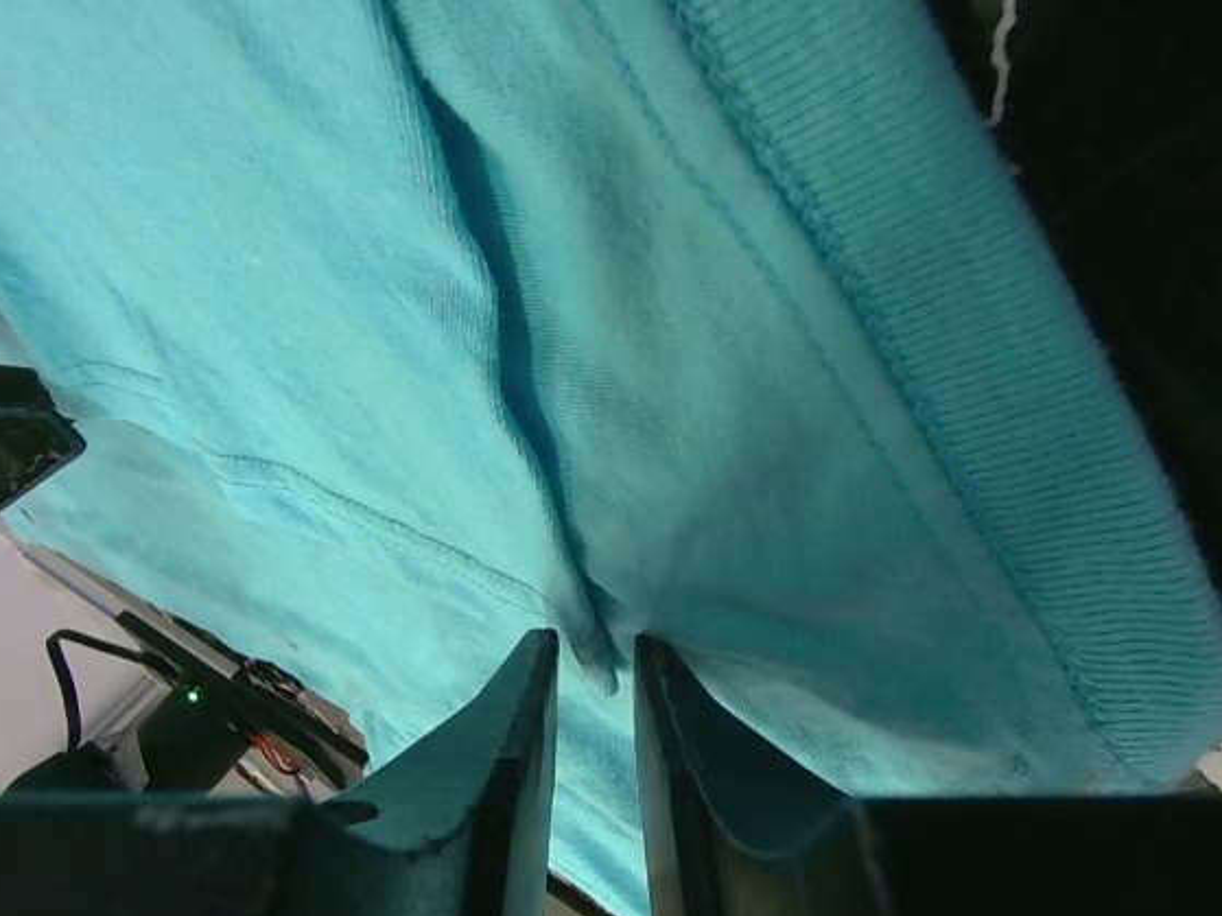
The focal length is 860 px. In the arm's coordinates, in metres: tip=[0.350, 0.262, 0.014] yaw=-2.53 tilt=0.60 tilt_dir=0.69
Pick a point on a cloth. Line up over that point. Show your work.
Cloth: pixel (455, 326)
Spot straight below the gripper: (593, 645)
Offset right in the image ≈ -0.018 m
Offset up in the image ≈ 0.064 m
Image right, in the arm's axes = (cos(yaw), sin(yaw)) = (cos(-2.53), sin(-2.53)) = (-0.819, -0.574)
Image up, in the arm's axes = (-sin(yaw), cos(yaw)) = (0.574, -0.819)
Move = offset right × image right + offset up × image up = -0.018 × (-0.819, -0.574) + 0.064 × (0.574, -0.819) = (0.051, -0.042) m
New position = tip + move = (0.350, 0.262) + (0.051, -0.042) = (0.401, 0.220) m
Distance to move = √(0.051² + (-0.042)²) = 0.066 m
Already lined up (within 0.02 m)? 0.066 ≥ 0.02, so no
